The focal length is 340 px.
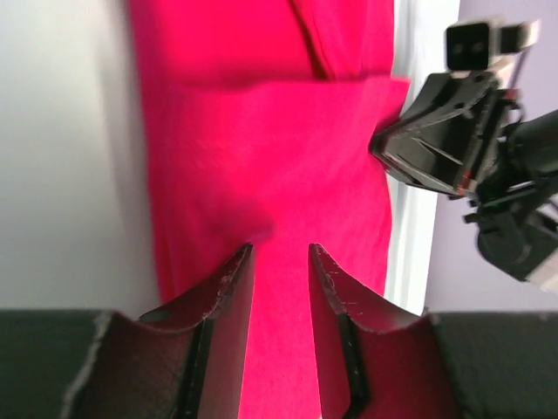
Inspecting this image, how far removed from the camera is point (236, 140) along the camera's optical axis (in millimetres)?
134

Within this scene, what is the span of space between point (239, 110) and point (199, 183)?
1.26 inches

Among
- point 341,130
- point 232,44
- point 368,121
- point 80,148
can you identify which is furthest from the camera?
point 368,121

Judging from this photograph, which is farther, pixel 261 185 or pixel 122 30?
pixel 261 185

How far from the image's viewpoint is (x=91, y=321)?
0.034 meters

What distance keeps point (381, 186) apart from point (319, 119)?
122 mm

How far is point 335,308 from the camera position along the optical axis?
0.080 meters

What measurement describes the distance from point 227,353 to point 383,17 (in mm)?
255

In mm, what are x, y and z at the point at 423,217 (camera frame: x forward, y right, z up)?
(563, 239, -19)

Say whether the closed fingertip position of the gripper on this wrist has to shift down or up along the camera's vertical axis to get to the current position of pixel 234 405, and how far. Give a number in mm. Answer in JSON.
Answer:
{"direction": "down", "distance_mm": 37}

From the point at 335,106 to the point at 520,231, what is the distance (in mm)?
293

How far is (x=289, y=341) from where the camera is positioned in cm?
19.9

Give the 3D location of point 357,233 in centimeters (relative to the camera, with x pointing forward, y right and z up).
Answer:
(25.6, 5.9, -2.0)

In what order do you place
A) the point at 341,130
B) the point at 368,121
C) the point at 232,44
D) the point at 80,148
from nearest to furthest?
the point at 80,148
the point at 232,44
the point at 341,130
the point at 368,121

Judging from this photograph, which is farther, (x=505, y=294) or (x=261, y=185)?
(x=505, y=294)

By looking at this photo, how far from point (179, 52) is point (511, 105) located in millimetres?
271

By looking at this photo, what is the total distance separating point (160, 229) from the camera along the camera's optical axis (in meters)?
0.119

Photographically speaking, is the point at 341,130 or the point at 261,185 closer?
the point at 261,185

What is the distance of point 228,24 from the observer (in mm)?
128

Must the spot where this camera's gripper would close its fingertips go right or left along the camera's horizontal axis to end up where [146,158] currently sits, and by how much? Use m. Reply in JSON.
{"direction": "left", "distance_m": 0.042}

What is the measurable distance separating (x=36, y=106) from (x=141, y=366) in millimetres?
71

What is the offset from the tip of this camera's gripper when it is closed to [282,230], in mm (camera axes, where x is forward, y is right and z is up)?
(24, 3, 5)

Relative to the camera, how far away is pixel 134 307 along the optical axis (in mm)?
112

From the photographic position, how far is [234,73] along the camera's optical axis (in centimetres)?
13.6

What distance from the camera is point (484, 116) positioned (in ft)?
0.869

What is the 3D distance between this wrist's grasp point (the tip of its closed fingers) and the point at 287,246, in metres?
0.032

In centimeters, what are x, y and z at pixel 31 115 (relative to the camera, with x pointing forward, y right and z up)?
(7.9, -5.8, 2.1)
